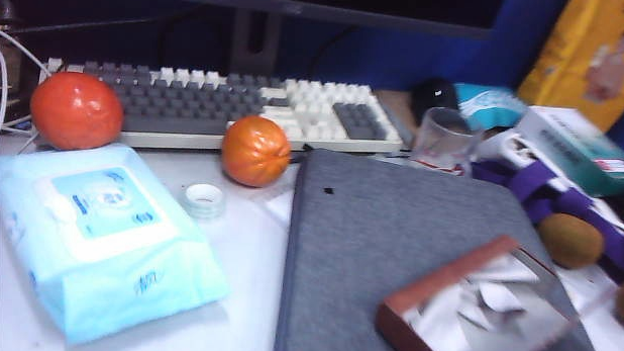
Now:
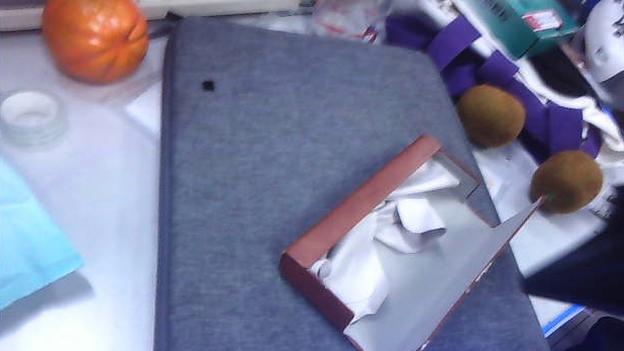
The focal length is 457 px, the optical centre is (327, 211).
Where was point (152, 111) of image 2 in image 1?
[285, 208]
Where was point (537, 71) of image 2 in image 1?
[613, 209]
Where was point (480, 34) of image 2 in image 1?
[555, 175]
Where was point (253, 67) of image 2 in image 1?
[363, 182]
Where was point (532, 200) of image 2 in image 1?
[617, 319]
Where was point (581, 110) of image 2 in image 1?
out of view
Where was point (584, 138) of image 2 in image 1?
out of view
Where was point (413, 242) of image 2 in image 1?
[495, 321]
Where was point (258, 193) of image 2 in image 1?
[361, 267]
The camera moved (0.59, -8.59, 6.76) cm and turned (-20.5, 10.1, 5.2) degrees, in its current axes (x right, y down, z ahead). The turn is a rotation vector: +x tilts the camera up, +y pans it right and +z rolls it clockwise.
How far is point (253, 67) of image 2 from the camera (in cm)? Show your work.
Same point in image 1: (363, 182)
Lens distortion: small
With the camera's turn undone = (363, 182) rotated by (20.5, -10.1, -5.2) degrees = (270, 6)
Shift in y = 6 − 67 = -61 px
Pixels from centre = 6 − 211 = -205 px
Depth = (focal length × move down − pixels from centre × move ahead) / shift = (457 × (-8.59) − (-205) × 6.76) / (-61) = (-3925.63 − (-1385.8)) / (-61) = -2539.83 / (-61) = 41.6 cm
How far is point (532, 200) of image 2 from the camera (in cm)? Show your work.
Same point in image 1: (617, 319)
Lens distortion: small
With the camera's turn undone = (617, 319) rotated by (20.5, -10.1, -5.2) degrees = (513, 130)
Shift in y = 130 − 200 = -70 px
Pixels from centre = 130 − 211 = -81 px
Depth = (focal length × move down − pixels from centre × move ahead) / shift = (457 × (-8.59) − (-81) × 6.76) / (-70) = (-3925.63 − (-547.56)) / (-70) = -3378.07 / (-70) = 48.3 cm
